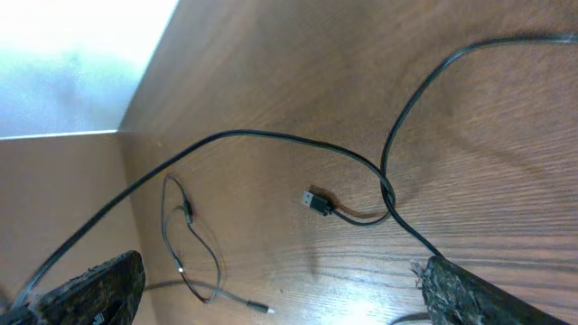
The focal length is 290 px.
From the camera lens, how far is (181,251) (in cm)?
57.7

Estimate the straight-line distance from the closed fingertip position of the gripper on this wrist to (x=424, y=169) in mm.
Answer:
133

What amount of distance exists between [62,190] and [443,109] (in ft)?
3.056

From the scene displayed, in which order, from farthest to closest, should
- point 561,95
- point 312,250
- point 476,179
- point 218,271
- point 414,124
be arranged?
1. point 218,271
2. point 312,250
3. point 414,124
4. point 476,179
5. point 561,95

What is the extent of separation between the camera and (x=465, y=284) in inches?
2.91

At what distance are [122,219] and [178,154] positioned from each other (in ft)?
1.551

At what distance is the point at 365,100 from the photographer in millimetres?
214

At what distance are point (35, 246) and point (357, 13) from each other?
0.906 metres

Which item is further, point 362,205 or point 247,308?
point 247,308

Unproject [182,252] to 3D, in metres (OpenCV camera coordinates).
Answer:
(-0.203, 0.178, 0.573)

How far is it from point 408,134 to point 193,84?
1.097 feet

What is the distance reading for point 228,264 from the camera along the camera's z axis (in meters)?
0.422

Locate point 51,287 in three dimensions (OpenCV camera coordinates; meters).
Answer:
(-0.583, 0.312, 0.719)

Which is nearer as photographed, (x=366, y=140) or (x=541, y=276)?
(x=541, y=276)

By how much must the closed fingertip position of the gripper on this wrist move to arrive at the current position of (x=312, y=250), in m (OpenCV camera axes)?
(0.025, 0.051, 0.187)

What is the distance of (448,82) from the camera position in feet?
0.559

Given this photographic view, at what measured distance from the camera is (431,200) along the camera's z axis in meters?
0.188

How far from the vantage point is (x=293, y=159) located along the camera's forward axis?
283 mm

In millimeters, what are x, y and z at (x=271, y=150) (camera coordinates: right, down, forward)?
(-16, -12, 309)

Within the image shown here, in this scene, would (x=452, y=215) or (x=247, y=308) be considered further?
(x=247, y=308)

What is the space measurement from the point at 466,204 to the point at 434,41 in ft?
0.324

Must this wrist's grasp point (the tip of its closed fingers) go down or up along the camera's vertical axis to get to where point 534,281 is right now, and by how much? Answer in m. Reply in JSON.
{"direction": "down", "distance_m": 0.028}

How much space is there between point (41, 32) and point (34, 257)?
568 millimetres

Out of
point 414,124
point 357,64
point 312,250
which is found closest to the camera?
point 414,124

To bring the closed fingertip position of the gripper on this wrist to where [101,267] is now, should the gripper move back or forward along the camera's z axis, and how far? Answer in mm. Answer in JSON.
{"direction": "back", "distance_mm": 18}

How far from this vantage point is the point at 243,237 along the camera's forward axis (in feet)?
1.250

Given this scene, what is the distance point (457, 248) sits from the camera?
0.179 m
